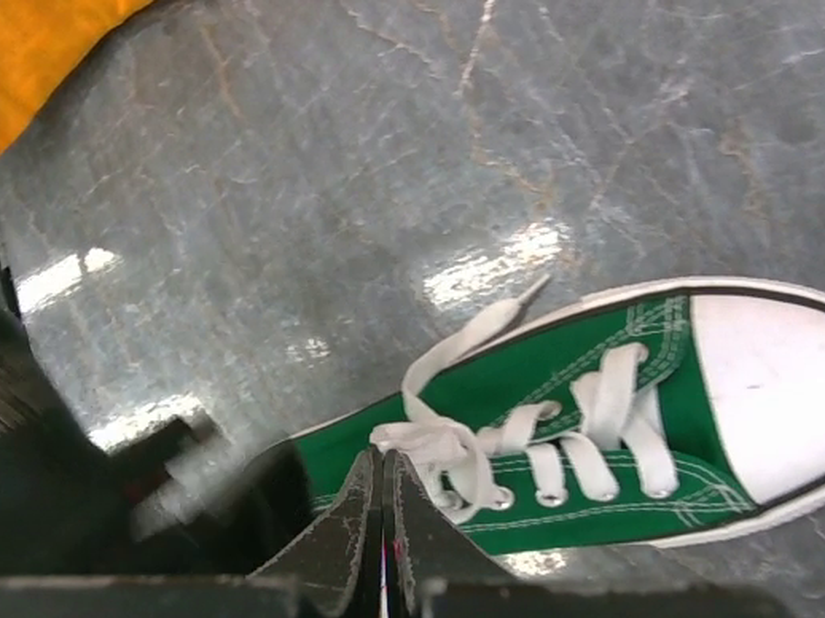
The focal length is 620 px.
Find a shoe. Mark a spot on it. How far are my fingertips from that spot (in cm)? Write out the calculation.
Where the fingertips would meet: at (385, 470), depth ≈ 14.9 cm
Shoe: at (674, 413), depth ≈ 20.1 cm
Ahead = object depth − fingertip depth = 20.1 − 14.9 = 5.2 cm
Right of the fingertips ≈ 9.3 cm
Down from the fingertips ≈ -1.1 cm
Distance = √(ahead² + right² + down²) = √(5.2² + 9.3² + (-1.1)²) = 10.7 cm
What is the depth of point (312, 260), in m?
0.30
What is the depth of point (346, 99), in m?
0.29
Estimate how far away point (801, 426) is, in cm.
18.9
